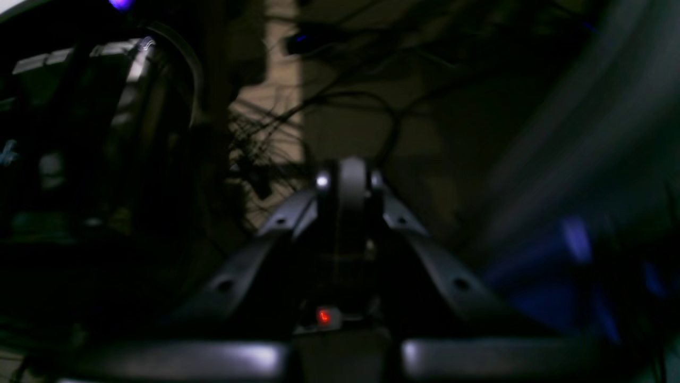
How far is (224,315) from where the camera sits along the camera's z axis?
0.055m

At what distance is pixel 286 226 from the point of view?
0.282 ft

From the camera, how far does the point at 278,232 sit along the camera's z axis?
0.082 meters

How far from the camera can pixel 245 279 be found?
2.51 inches

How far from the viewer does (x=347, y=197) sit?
100 mm

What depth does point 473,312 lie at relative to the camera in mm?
55

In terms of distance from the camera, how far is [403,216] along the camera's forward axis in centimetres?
9.2

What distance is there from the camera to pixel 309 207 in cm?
9.7

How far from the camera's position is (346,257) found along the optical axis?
10.1 centimetres
